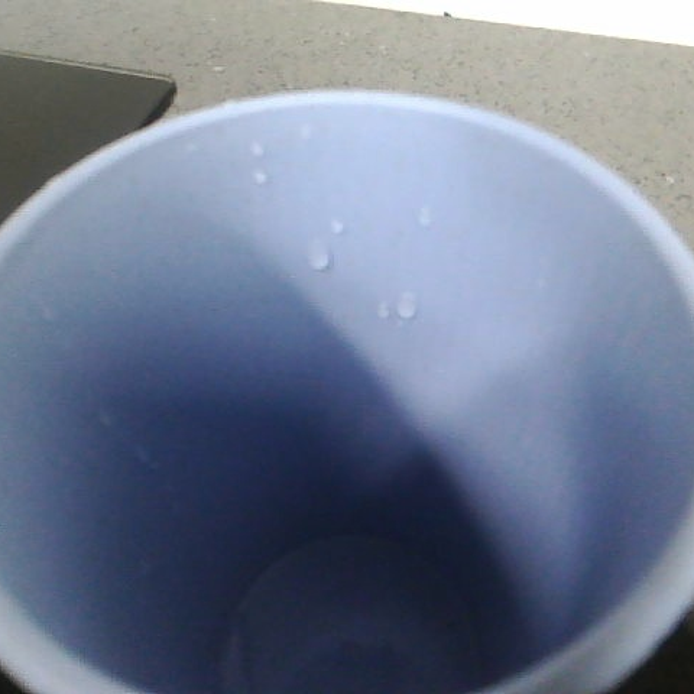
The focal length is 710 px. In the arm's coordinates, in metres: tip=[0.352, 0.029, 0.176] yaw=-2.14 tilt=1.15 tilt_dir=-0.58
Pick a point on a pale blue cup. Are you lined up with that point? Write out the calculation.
Pale blue cup: at (339, 393)
Going straight down, the gripper lands at: (340, 629)
Error right in the picture ≈ 0.001 m
Error up in the picture ≈ 0.030 m
Picture right, in the arm's axes = (cos(yaw), sin(yaw)) = (cos(-2.14), sin(-2.14)) = (-0.539, -0.842)
Picture up, in the arm's axes = (-sin(yaw), cos(yaw)) = (0.842, -0.539)
Move = error right × picture right + error up × picture up = 0.001 × (-0.539, -0.842) + 0.030 × (0.842, -0.539) = (0.025, -0.017) m
Target = tip + move = (0.352, 0.029) + (0.025, -0.017) = (0.377, 0.012) m
Distance to move = √(0.025² + (-0.017)²) = 0.030 m
Lined up (within 0.02 m)? 0.030 ≥ 0.02, so no
